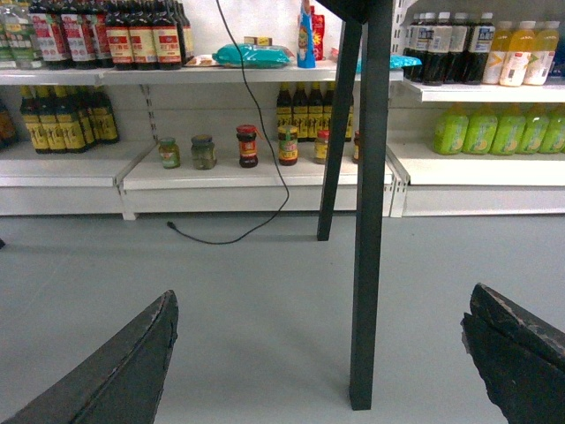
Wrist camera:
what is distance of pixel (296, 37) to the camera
Approximately 52.8 in.
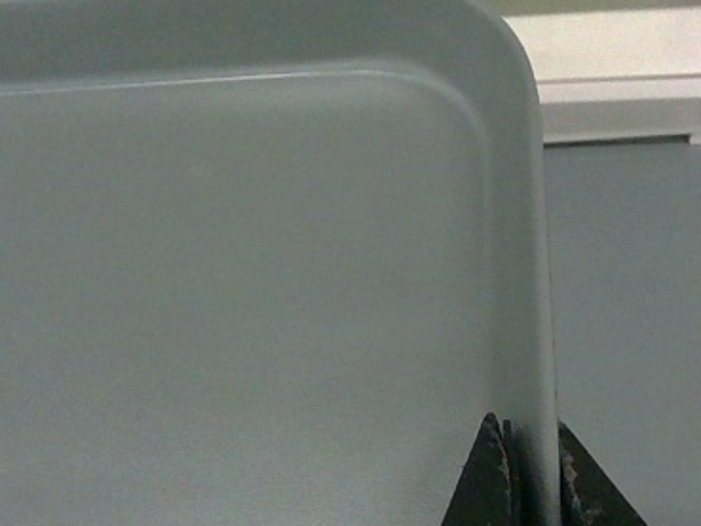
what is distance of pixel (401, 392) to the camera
Approximately 4.4 in.
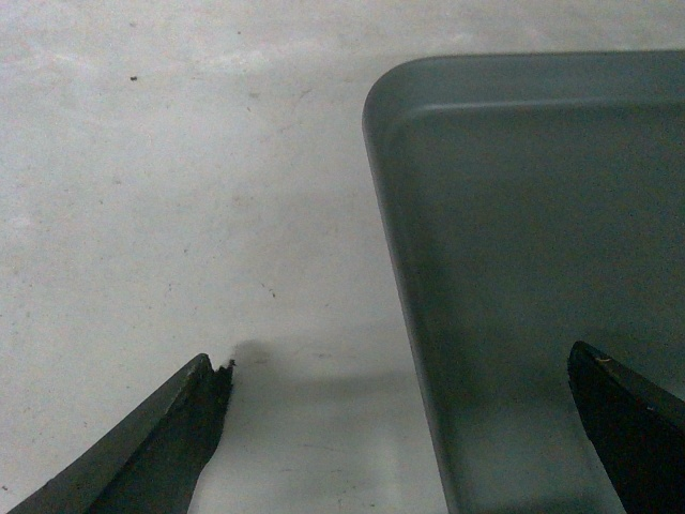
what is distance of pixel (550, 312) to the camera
Approximately 4.7 in.
